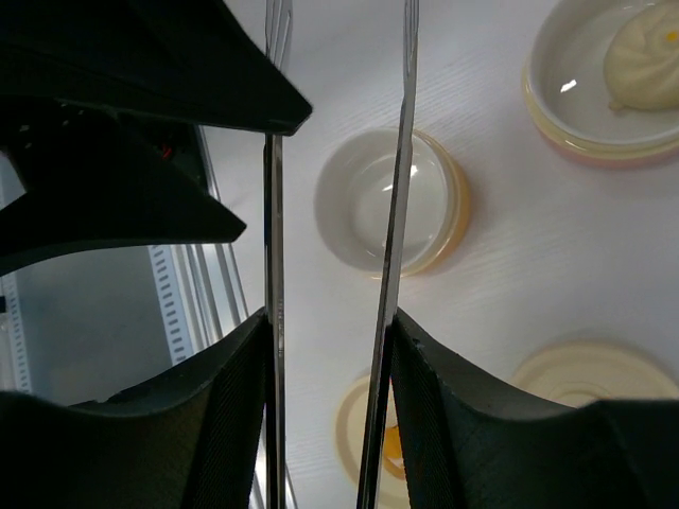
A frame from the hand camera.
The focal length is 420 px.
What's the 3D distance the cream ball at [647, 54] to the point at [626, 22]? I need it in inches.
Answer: 2.0 in.
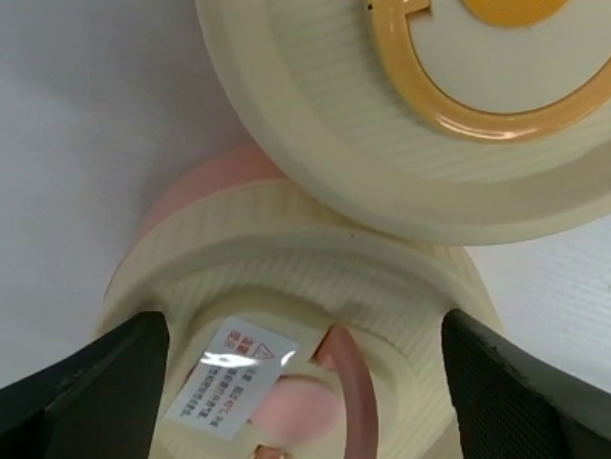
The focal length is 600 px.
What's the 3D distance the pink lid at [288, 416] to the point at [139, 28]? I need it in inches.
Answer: 4.5 in.
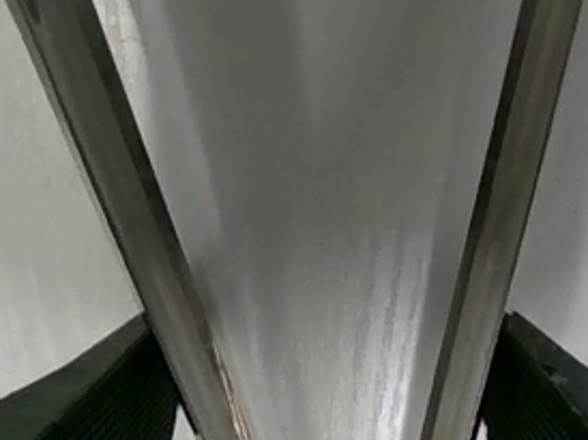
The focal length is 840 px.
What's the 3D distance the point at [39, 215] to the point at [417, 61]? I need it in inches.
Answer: 2.6 in.
